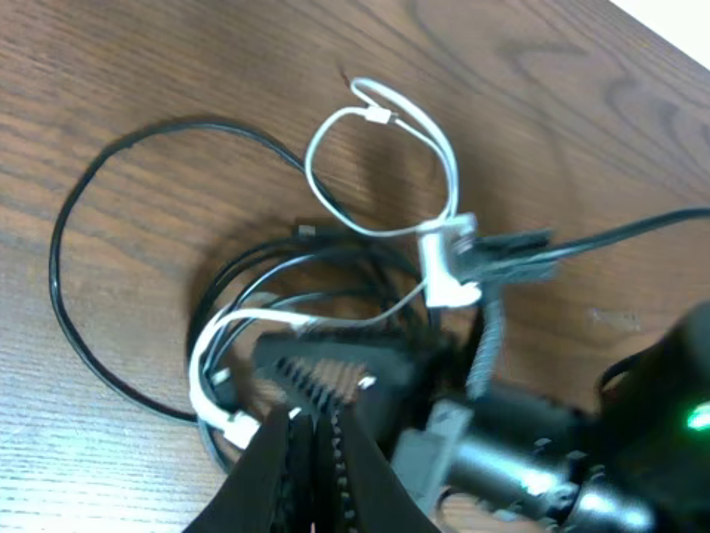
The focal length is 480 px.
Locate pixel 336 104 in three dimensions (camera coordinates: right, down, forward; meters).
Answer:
(-0.014, -0.114, 0.339)

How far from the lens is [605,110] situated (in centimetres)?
48.7

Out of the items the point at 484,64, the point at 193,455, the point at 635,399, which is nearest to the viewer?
the point at 635,399

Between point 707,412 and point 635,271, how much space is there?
39.2 cm

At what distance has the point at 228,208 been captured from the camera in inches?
11.79

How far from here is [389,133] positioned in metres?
0.361

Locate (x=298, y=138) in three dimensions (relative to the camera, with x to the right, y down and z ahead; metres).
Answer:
(-0.039, -0.087, 0.324)

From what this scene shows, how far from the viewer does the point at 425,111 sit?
1.240 feet

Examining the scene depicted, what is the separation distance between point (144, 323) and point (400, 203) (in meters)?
0.199

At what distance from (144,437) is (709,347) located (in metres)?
0.275

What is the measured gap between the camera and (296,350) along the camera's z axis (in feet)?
0.772

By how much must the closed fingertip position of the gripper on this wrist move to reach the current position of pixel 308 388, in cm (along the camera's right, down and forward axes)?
(-1.4, 2.7, 14.3)

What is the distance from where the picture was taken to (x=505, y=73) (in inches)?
16.54

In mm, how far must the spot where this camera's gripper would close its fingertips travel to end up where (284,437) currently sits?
16

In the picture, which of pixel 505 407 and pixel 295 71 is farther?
pixel 295 71

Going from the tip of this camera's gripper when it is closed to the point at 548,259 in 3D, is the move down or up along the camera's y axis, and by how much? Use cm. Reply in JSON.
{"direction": "up", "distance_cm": 3.7}

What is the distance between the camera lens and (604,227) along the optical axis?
19.09 inches

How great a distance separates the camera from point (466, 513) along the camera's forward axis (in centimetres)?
39.8

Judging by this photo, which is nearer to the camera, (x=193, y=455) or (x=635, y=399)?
(x=635, y=399)

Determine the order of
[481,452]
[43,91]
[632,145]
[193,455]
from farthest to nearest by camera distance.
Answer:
1. [632,145]
2. [193,455]
3. [43,91]
4. [481,452]

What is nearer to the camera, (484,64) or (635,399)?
(635,399)

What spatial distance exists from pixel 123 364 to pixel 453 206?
0.263m

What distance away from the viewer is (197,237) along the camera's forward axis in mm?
290

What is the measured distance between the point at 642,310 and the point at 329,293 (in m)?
0.362

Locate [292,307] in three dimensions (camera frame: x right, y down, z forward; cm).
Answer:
(-4.3, 2.7, 32.0)

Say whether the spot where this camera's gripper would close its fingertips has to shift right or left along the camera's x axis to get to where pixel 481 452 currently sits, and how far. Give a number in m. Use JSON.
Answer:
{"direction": "right", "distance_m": 0.063}
